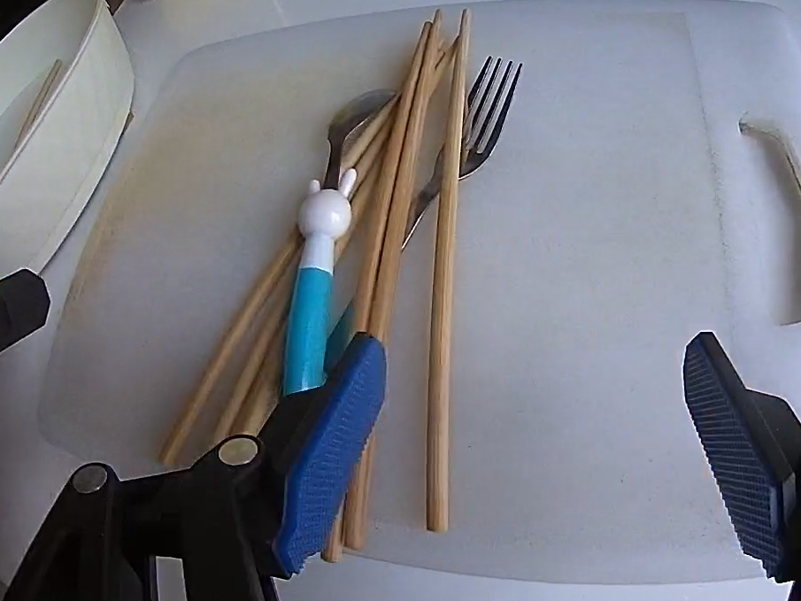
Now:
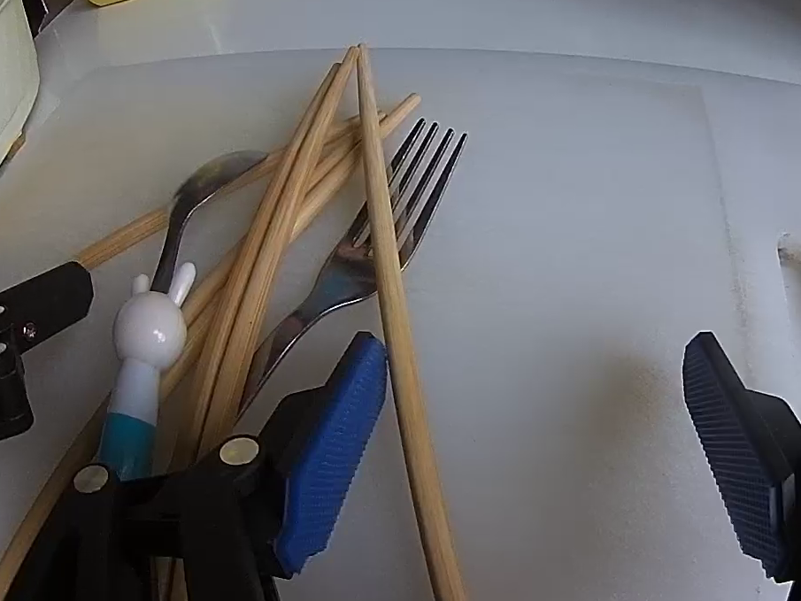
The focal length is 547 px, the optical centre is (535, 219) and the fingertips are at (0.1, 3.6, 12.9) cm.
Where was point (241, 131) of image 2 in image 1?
[353, 78]
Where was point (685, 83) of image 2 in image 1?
[672, 11]
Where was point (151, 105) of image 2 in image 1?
[263, 68]
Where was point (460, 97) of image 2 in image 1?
[505, 38]
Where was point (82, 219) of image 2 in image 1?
[230, 162]
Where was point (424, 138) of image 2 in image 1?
[492, 71]
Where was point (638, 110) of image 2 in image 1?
[638, 34]
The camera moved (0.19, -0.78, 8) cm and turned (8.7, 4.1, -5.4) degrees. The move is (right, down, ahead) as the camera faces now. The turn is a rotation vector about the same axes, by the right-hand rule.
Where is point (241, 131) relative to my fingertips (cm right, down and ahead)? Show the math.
In image 1: (353, 78)
Lens distortion: too large to triangulate
Depth by eye ≈ 18.6 cm
Right of the camera ≈ -11.3 cm
Down from the camera ≈ -3.4 cm
From the fingertips = (right, down, depth) − fingertips = (-11.3, -3.4, 18.6) − (0.1, 3.6, 12.9) = (-11.4, -7.0, 5.7) cm
Is that point where the fingertips would close? no
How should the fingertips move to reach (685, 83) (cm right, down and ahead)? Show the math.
In image 1: (672, 11)
Lens distortion: too large to triangulate
Depth by eye ≈ 20.6 cm
Right of the camera ≈ 5.9 cm
Down from the camera ≈ -5.4 cm
From the fingertips = (right, down, depth) − fingertips = (5.9, -5.4, 20.6) − (0.1, 3.6, 12.9) = (5.8, -9.0, 7.7) cm
Is that point where the fingertips would close? no
